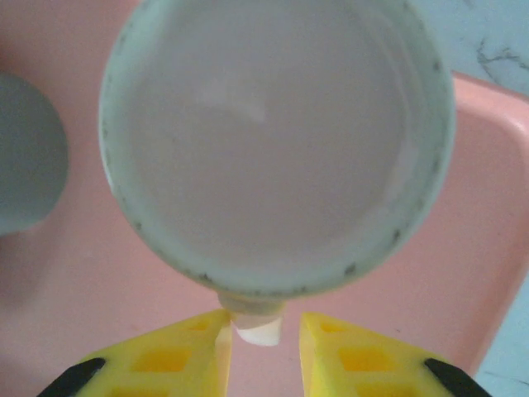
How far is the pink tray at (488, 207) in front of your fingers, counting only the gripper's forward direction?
~0.058 metres

